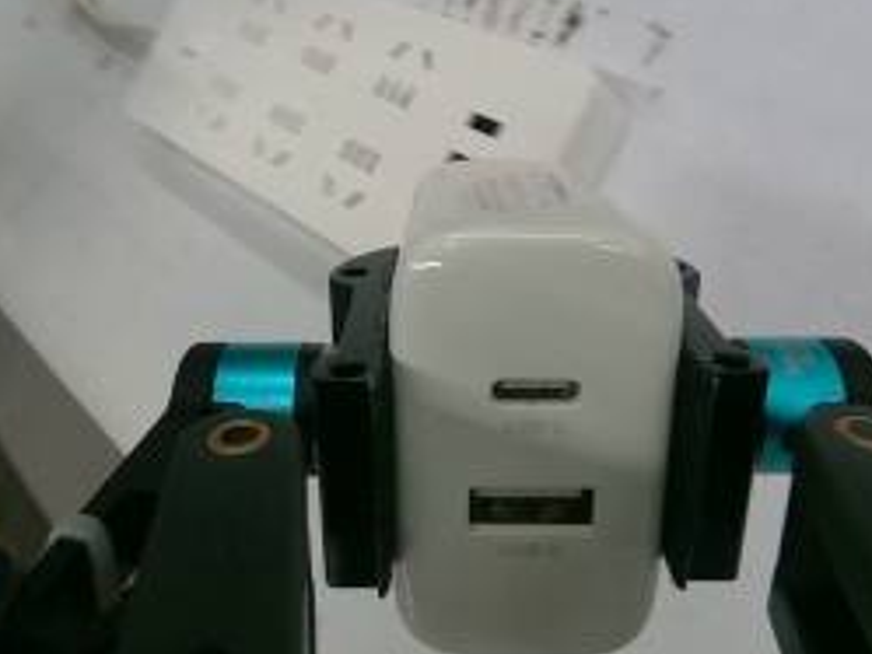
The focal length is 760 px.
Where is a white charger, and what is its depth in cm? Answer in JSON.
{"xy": [537, 299], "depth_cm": 8.0}
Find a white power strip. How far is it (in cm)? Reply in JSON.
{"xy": [309, 82], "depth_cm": 28.5}
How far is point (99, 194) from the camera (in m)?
0.387
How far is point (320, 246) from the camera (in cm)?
30.1
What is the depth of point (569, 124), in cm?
22.3
